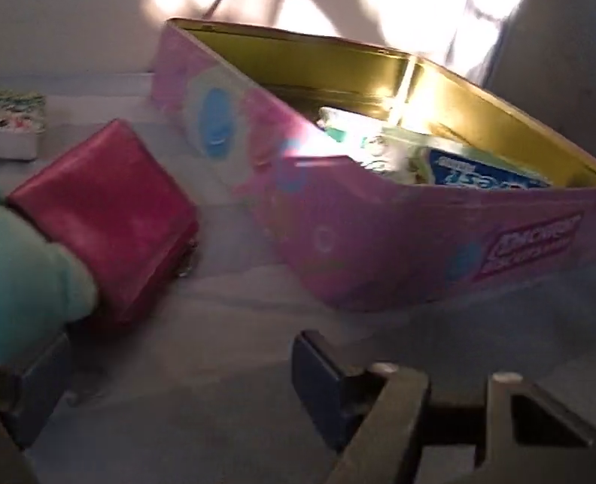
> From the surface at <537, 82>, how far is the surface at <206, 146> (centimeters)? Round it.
54
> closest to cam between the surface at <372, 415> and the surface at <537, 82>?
surface at <372, 415>
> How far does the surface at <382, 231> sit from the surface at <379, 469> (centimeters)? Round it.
20
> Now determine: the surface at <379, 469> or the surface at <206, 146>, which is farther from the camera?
surface at <206, 146>
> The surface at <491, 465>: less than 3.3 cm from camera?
no
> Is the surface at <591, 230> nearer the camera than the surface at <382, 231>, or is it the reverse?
surface at <382, 231>
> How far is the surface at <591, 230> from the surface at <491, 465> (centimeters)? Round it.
39
